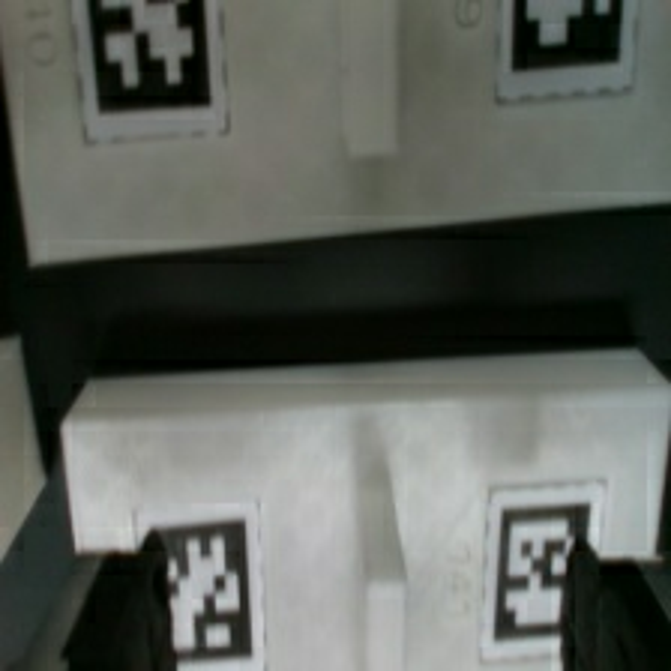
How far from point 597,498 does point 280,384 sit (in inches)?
2.77

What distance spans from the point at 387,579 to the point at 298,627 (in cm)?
3.2

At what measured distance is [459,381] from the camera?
4.01 inches

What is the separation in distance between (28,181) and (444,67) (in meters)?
0.08

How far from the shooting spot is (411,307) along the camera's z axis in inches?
4.17

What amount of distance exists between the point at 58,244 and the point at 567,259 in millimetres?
105

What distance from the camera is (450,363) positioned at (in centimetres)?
10.7

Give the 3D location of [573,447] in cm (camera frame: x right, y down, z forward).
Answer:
(5.0, 1.4, 10.1)

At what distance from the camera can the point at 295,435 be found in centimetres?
9.8

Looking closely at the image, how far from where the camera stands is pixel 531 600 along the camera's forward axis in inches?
4.27

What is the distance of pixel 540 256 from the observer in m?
0.10

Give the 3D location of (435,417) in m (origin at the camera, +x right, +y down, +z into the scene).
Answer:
(0.020, 0.010, 0.098)

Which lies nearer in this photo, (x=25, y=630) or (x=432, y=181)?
(x=432, y=181)

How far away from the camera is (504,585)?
0.352 feet

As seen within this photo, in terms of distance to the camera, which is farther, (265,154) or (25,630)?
(25,630)

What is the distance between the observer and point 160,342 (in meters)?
0.10

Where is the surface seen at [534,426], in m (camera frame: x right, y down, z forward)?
(0.041, 0.011, 0.100)

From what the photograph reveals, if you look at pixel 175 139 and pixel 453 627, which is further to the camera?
pixel 453 627

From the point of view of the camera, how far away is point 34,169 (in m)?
0.09
